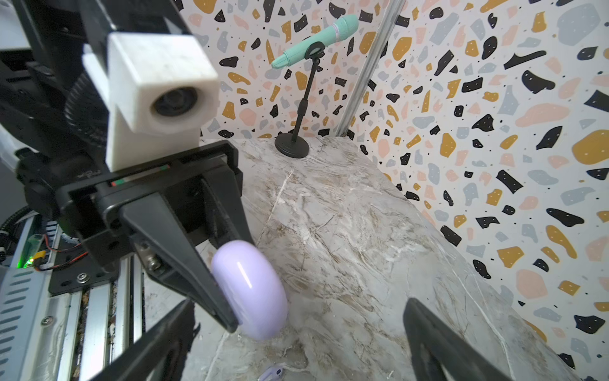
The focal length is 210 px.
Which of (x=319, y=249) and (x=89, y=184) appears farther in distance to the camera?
(x=319, y=249)

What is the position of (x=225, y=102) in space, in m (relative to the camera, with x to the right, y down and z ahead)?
(-0.224, -0.240, 0.637)

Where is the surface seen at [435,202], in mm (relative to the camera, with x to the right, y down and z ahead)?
(412, 40, 649)

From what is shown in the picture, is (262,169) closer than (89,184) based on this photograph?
No

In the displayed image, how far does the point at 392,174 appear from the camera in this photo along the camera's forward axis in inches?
29.98

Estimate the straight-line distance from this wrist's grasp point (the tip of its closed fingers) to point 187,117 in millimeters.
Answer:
94

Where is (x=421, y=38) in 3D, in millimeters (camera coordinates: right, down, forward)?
(358, -412, 627)

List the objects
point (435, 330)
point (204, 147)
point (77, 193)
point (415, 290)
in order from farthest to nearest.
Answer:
point (415, 290)
point (204, 147)
point (77, 193)
point (435, 330)

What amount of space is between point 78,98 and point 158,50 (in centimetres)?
8.5

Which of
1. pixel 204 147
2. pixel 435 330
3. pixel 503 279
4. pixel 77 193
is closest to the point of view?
pixel 435 330

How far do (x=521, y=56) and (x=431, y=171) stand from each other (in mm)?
300

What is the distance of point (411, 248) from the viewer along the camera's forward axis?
1.773 feet

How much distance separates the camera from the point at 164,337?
0.240 ft

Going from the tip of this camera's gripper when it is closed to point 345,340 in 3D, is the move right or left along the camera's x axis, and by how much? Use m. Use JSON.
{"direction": "right", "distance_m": 0.076}

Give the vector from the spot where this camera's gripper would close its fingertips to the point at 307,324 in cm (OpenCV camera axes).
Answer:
(1.4, 15.5, 25.3)

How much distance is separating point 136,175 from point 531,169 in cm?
70.2

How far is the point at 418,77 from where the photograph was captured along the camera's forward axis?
64.9 centimetres

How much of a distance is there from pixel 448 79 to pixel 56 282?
2.903ft

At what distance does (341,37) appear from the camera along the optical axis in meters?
0.522

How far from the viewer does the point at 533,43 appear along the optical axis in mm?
446

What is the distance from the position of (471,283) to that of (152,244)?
66.9 cm

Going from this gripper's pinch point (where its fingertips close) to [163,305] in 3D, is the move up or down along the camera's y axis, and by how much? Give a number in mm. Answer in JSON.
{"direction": "down", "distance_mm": 107}

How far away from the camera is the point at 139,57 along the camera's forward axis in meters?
0.070

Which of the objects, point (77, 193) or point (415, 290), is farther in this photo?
point (415, 290)

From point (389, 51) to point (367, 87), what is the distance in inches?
4.98

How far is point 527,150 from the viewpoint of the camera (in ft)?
1.557

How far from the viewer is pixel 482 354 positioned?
0.401 m
